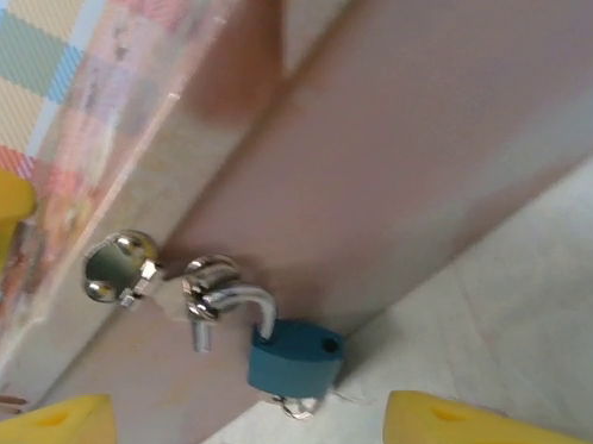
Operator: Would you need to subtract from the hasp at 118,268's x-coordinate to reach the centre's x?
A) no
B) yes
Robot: A)
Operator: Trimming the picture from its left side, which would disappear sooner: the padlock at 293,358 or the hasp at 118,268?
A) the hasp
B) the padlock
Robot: A)
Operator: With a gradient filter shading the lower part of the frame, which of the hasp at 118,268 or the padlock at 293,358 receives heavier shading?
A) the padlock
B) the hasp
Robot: A)
